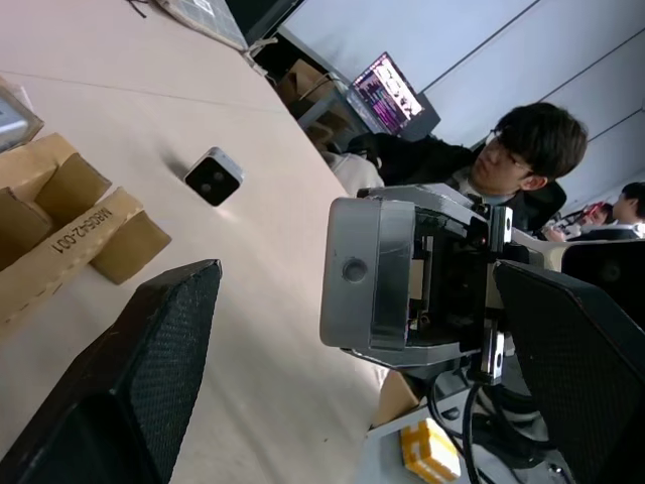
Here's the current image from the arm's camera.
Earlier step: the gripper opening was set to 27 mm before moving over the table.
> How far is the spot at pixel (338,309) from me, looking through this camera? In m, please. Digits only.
0.110
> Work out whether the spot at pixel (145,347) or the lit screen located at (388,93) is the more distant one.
lit screen located at (388,93)
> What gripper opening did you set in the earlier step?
27 mm
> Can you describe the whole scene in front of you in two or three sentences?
I'm looking at a pale tabletop from a tilted angle, with my dark textured gripper fingers at the edges of the view. On the table are some brown cardboard and a small silver-and-black device, and a grey mechanical device is close to my camera. Beyond it, a dark-haired person wearing glasses sits near a lit screen, with someone else further back.
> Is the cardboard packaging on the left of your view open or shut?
Open
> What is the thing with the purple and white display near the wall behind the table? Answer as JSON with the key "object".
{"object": "laptop"}
